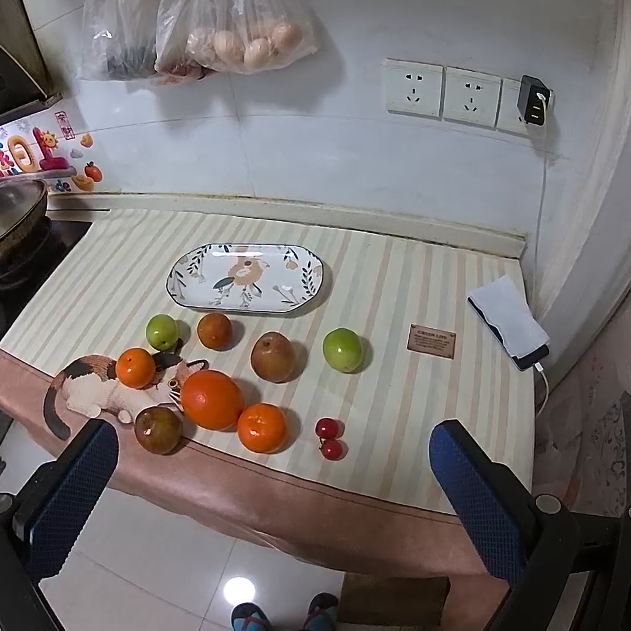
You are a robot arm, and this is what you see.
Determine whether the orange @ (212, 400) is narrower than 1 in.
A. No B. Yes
A
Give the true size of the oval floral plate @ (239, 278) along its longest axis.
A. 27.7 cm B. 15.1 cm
A
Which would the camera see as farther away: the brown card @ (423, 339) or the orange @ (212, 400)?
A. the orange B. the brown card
B
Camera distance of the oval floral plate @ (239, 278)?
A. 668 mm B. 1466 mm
A
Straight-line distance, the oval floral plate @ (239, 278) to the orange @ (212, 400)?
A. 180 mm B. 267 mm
B
